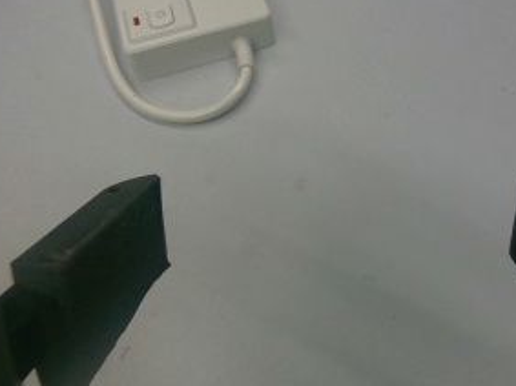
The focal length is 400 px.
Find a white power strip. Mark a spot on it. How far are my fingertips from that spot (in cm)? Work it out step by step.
Where the fingertips would meet: at (331, 190), depth ≈ 11.2 cm
White power strip: at (188, 2), depth ≈ 23.1 cm
Forward = object depth − fingertip depth = 23.1 − 11.2 = 11.9 cm
Right of the fingertips ≈ -7.4 cm
Down from the fingertips ≈ -10.3 cm
Distance = √(forward² + right² + down²) = √(11.9² + (-7.4)² + (-10.3)²) = 17.4 cm
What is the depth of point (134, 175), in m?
0.210
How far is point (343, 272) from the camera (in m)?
0.188
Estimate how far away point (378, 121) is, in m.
0.225
